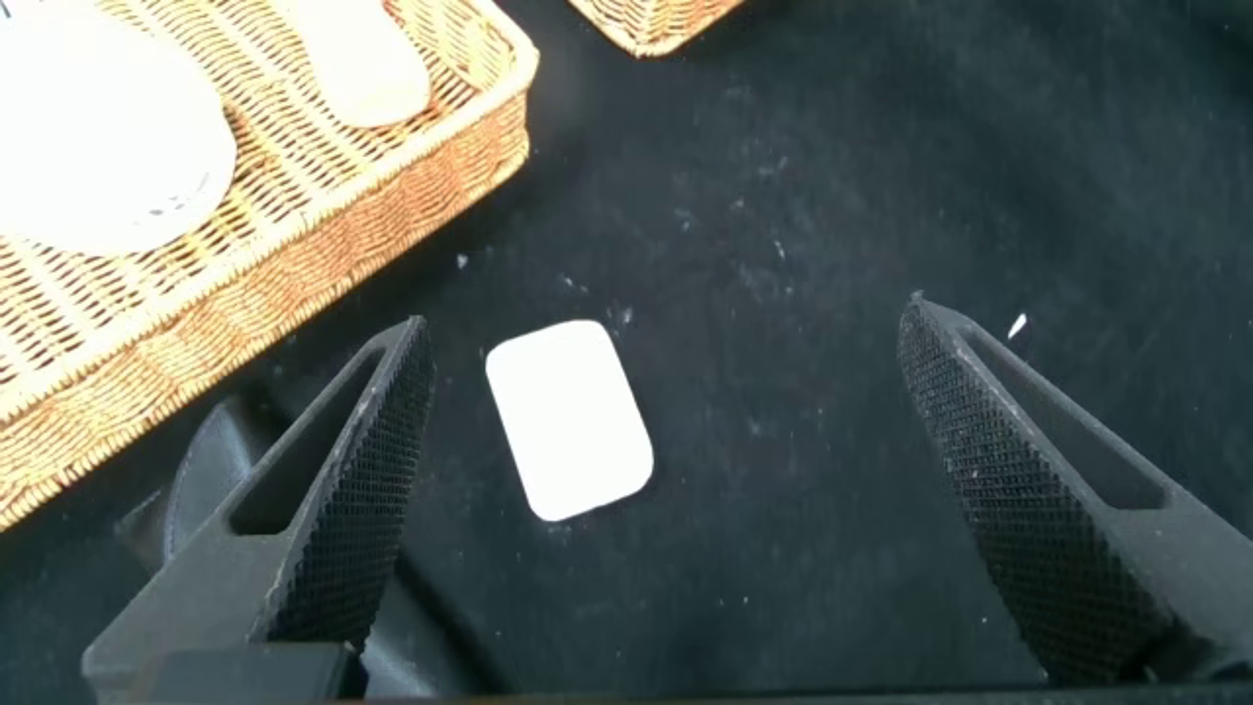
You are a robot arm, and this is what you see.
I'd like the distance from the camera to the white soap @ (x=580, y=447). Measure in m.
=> 0.282 m or so.
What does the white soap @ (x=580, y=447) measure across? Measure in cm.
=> I'd put it at 5.9 cm.
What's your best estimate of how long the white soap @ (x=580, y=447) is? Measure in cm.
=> I make the white soap @ (x=580, y=447) about 8.6 cm.
